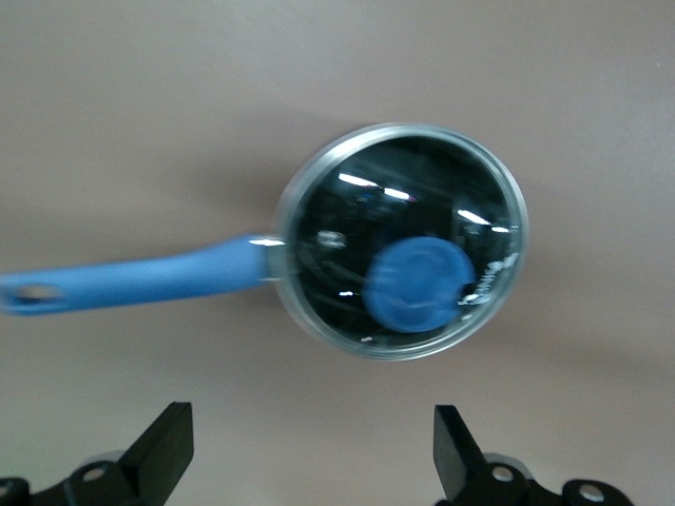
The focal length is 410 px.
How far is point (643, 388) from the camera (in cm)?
45.4
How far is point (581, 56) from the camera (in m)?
0.315
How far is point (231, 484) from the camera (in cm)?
45.9
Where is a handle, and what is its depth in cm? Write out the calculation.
Pixel: (230, 266)
Edges: (136, 260), (143, 302)
Size in pixels = √((143 - 136)² + (302 - 260)²) = 43 px
True size ≈ 2.7 cm
Depth = focal length · true size / size in pixels = 410 · 2.7 / 43 = 25.7 cm
